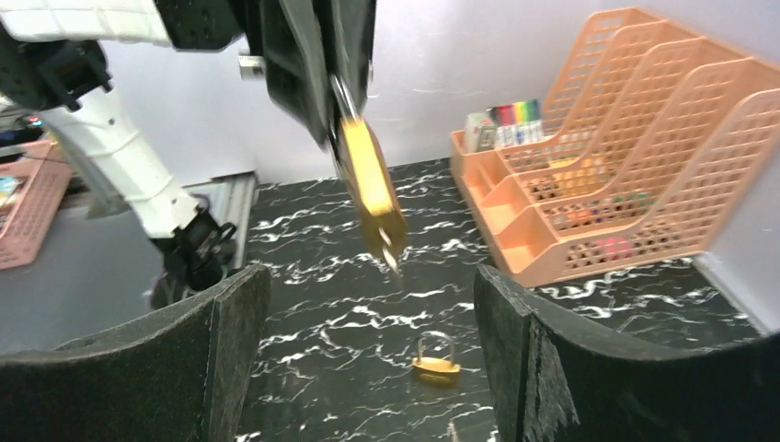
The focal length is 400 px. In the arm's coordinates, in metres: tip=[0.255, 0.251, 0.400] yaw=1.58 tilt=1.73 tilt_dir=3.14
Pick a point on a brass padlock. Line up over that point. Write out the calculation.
Brass padlock: at (434, 370)
Spot straight below the gripper: (369, 272)
Error right in the image ~ 0.038 m
Error up in the image ~ 0.144 m, ignoring height (the point only appears below the landing spot because of the viewpoint)
Image right, in the arm's axes = (cos(yaw), sin(yaw)) = (cos(1.58), sin(1.58)) = (-0.009, 1.000)
Image up, in the arm's axes = (-sin(yaw), cos(yaw)) = (-1.000, -0.009)
Move = error right * image right + error up * image up = 0.038 * (-0.009, 1.000) + 0.144 * (-1.000, -0.009) = (-0.144, 0.037) m
Goal = tip + move = (0.255, 0.251) + (-0.144, 0.037) = (0.111, 0.288) m
Length of the move = sqrt((-0.144)**2 + 0.037**2) = 0.149 m
Lined up before moving (within 0.02 m)? 0.149 >= 0.02, so no
